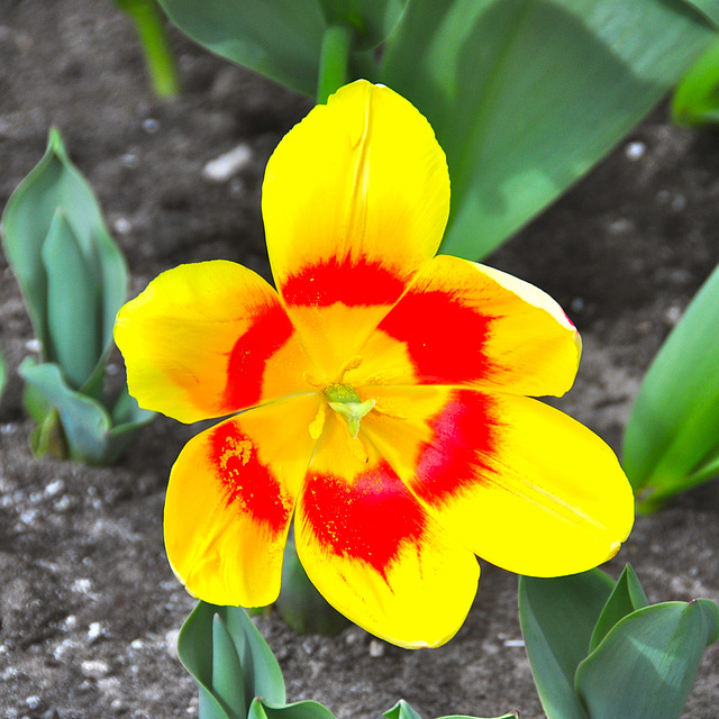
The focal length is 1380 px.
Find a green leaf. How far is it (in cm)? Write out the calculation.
Location: (70, 302)
Edge pixels: (58, 208), (81, 385)
Apparent size = sqrt((81 - 58)**2 + (385 - 208)**2) = 178 px
Physical size ~ 5.0 cm
Depth = focal length * physical size / apparent size = 1380 * 5.0 / 178 = 38.8 cm
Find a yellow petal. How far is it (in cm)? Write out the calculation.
Location: (352, 211)
Edge pixels: (318, 362), (383, 88)
Apparent size = sqrt((383 - 318)**2 + (362 - 88)**2) = 282 px
Physical size ~ 6.0 cm
Depth = focal length * physical size / apparent size = 1380 * 6.0 / 282 = 29.4 cm
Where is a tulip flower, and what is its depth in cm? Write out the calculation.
Location: (367, 396)
Edge pixels: (269, 162), (466, 611)
Apparent size = sqrt((466 - 269)**2 + (611 - 162)**2) = 490 px
Physical size ~ 10.7 cm
Depth = focal length * physical size / apparent size = 1380 * 10.7 / 490 = 30.1 cm
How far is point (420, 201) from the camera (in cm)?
29.3
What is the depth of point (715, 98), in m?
0.50
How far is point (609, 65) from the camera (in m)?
0.35
